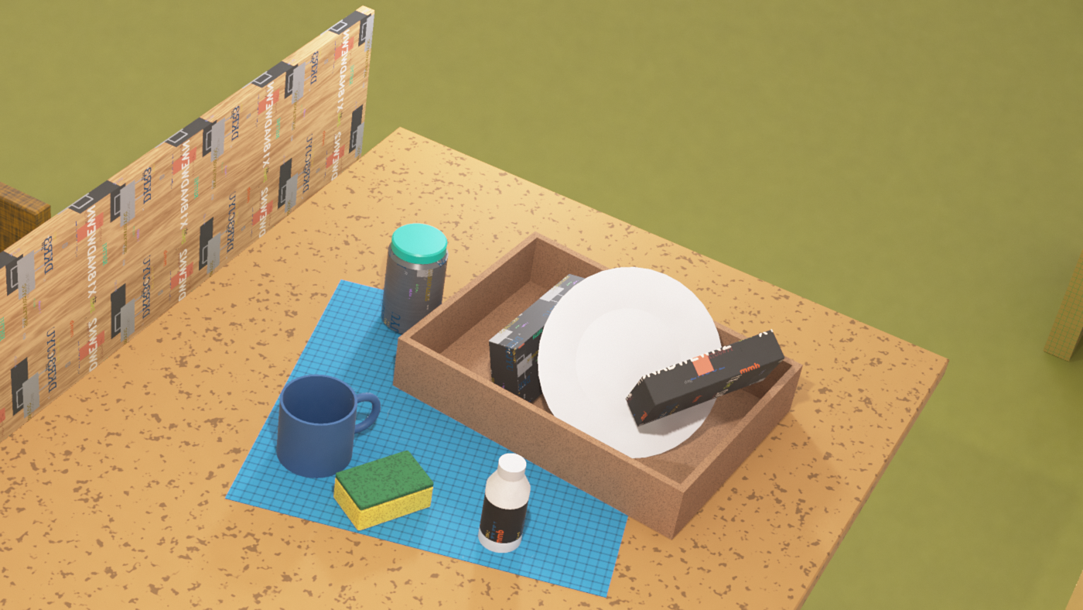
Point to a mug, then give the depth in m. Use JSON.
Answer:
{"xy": [319, 440], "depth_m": 2.104}

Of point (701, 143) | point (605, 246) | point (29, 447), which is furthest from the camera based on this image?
point (701, 143)

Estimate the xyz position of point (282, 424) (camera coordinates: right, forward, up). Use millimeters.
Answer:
(-293, 2116, -135)

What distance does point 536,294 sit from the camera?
246.3cm

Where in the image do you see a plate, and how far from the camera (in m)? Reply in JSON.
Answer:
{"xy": [619, 350], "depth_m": 2.253}

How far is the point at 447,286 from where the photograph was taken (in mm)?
2457

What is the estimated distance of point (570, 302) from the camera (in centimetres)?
223.3

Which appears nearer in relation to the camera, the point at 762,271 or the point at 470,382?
the point at 470,382

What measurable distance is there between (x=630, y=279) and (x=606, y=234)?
14.01 inches

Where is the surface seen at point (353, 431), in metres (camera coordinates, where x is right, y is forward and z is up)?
(-0.216, 2.139, -0.145)

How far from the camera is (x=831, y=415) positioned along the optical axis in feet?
7.730

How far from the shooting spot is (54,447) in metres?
2.123

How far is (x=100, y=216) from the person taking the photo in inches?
88.28

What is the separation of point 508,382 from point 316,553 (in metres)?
0.336

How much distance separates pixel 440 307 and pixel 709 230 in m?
2.003

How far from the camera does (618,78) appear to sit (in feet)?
15.420

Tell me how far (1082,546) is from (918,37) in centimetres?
193.3

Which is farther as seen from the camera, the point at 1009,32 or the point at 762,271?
the point at 1009,32

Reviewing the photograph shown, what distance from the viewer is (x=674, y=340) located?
2268 mm
